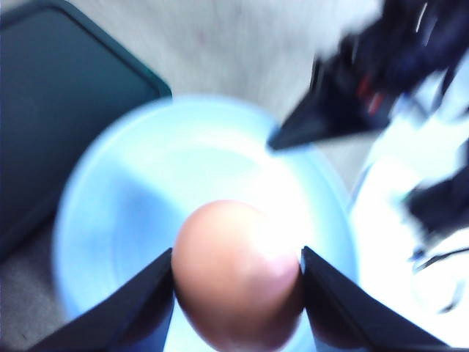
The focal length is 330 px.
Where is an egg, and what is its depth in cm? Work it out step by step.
Pixel: (237, 273)
Edge pixels: (174, 284), (299, 269)
Span in the image = sqrt((299 - 174)^2 + (284 - 269)^2) = 126 px
Real span ≈ 4.0 cm
Distance from the camera = focal length * real span / span in the image = 330 * 4.0 / 126 = 10.5 cm
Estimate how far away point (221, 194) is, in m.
0.256
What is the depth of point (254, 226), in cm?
10.5
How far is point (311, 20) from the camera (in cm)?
46.4
